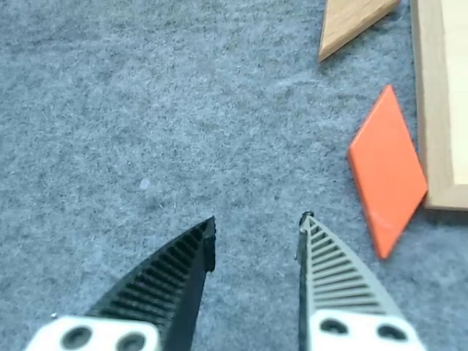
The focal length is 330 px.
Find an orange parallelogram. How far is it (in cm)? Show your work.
Position in the image: (386, 172)
Edge pixels: (355, 181), (419, 162)
Span in the image = √((419 - 355)² + (181 - 162)²) = 67 px
Real span ≈ 2.6 cm
Distance from the camera = focal length · real span / span in the image = 330 · 2.6 / 67 = 12.8 cm
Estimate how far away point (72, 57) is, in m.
0.186
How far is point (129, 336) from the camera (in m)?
0.071
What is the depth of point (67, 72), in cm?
18.4
